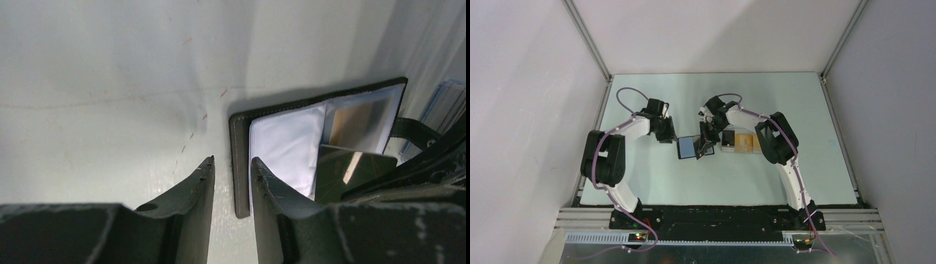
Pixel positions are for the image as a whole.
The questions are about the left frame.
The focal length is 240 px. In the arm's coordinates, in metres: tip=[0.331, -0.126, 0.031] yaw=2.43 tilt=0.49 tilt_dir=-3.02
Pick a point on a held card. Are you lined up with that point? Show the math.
Held card: pixel (351, 171)
Where the gripper would land: (222, 145)
Gap right in the picture ≈ 0.102 m
Gap up in the picture ≈ -0.034 m
Picture right, in the arm's axes = (cos(yaw), sin(yaw)) = (cos(2.43), sin(2.43)) = (-0.757, 0.653)
Picture up, in the arm's axes = (-sin(yaw), cos(yaw)) = (-0.653, -0.757)
Move = gap right · picture right + gap up · picture up = 0.102 · (-0.757, 0.653) + (-0.034) · (-0.653, -0.757) = (-0.055, 0.092) m
New position = tip + move = (0.331, -0.126) + (-0.055, 0.092) = (0.276, -0.034) m
Distance to move = √((-0.055)² + 0.092²) = 0.107 m
Lined up (within 0.02 m)? 0.107 ≥ 0.02, so no
